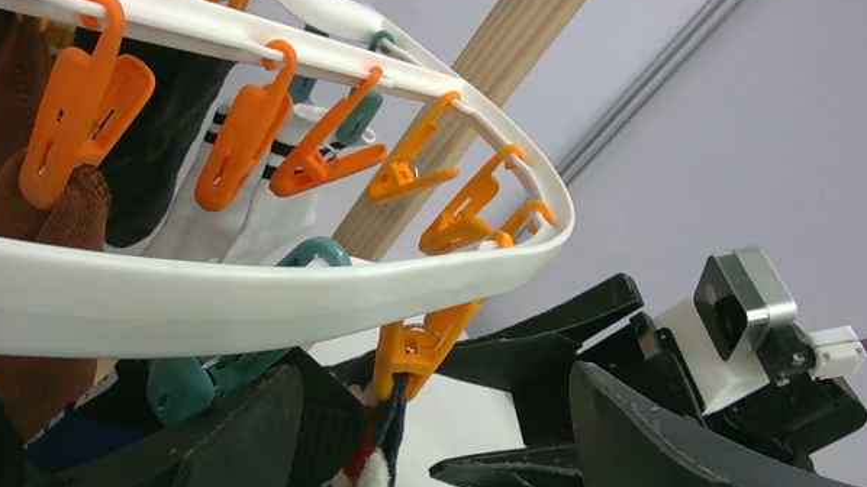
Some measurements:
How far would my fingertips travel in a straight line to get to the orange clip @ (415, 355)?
5.1 centimetres
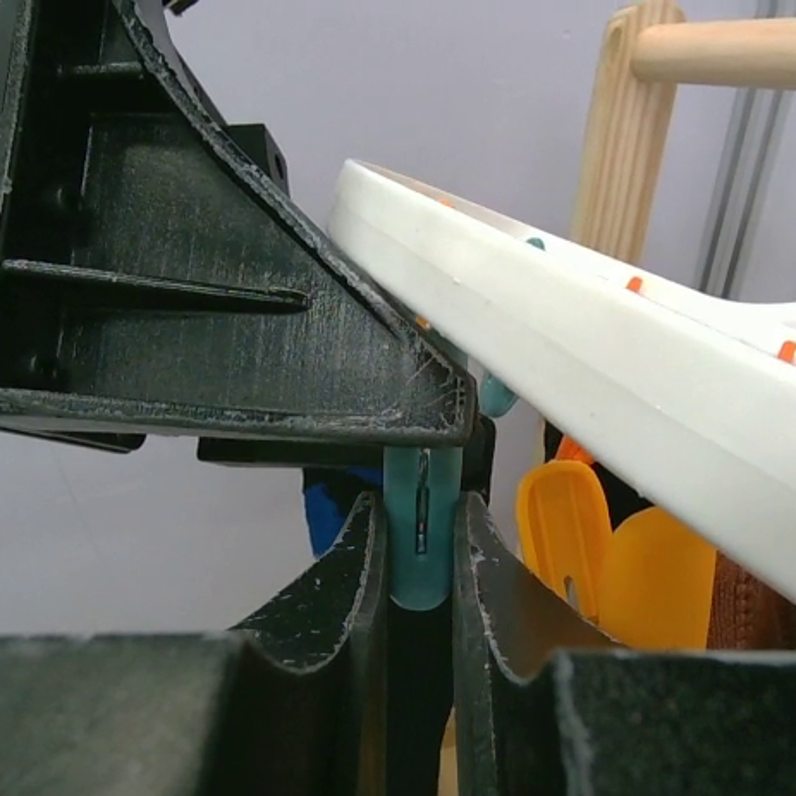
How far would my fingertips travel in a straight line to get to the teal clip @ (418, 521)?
2.0 centimetres
